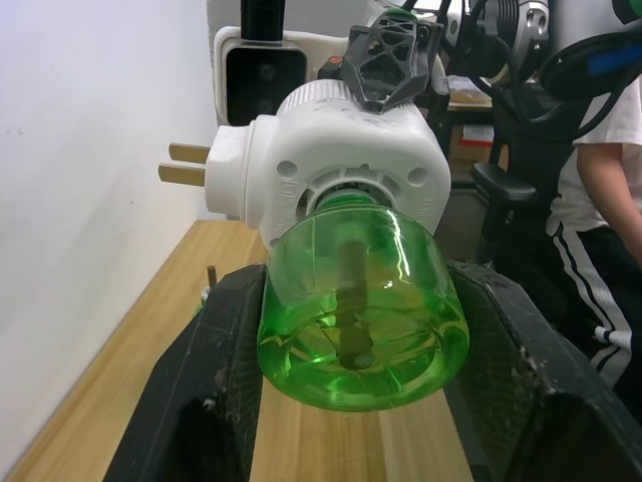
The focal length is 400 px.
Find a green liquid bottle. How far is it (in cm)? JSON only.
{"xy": [364, 330], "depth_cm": 7.3}
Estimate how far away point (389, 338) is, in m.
0.075
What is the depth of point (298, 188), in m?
0.105
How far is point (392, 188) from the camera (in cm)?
10.9
